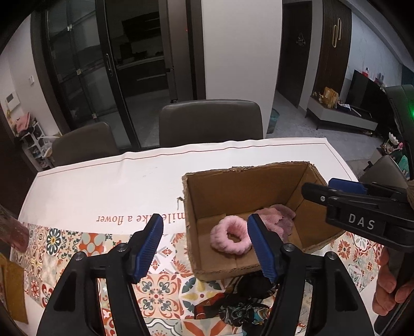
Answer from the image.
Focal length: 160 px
Q1. Work out whether the mauve fuzzy cloth seen at (281,220) or the point at (254,231) is the more distant one.
A1. The mauve fuzzy cloth seen at (281,220)

Q2. How much distance separates the camera from the point at (228,92)? Measure in millimeters.
A2. ~1139 millimeters

Q3. The point at (212,220) and the point at (205,43): which one is nearer to the camera?
A3. The point at (212,220)

Q4. Estimate how far from the lens the point at (131,199) is. Measure in millimeters.
A4. ~390 millimeters

